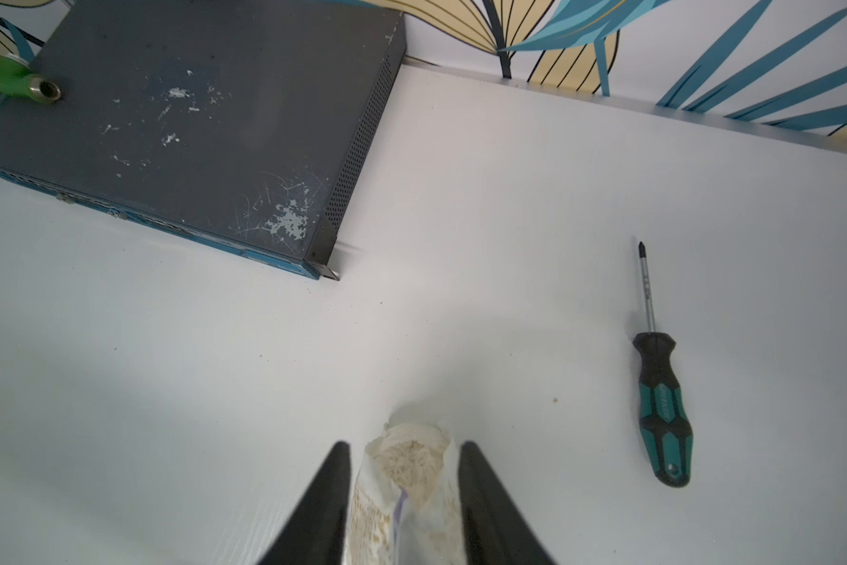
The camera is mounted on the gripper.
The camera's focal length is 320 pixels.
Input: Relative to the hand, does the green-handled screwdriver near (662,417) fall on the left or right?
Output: Looks like right.
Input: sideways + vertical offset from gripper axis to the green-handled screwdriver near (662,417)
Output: Move 18.6cm to the right and 10.1cm down.
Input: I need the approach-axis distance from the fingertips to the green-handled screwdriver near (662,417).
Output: Approx. 10.3cm.
